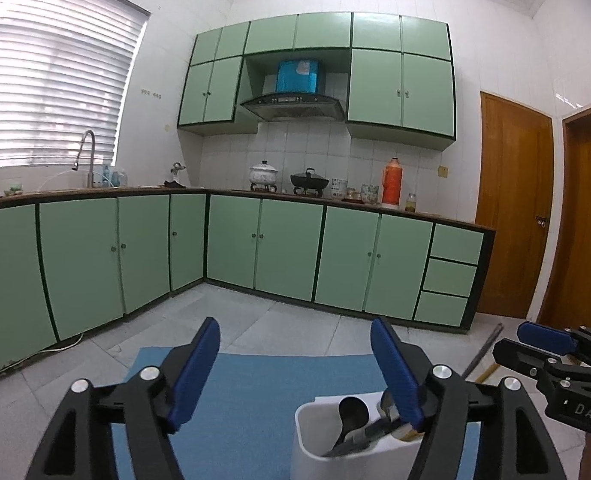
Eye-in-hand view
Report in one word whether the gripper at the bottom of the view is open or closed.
Open
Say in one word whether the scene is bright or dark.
Bright
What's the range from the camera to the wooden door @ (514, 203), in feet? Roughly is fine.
approximately 6 feet
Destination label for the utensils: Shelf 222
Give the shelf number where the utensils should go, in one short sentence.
The utensils should go on shelf 222.
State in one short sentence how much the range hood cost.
I can't tell the range hood's cost from a photo.
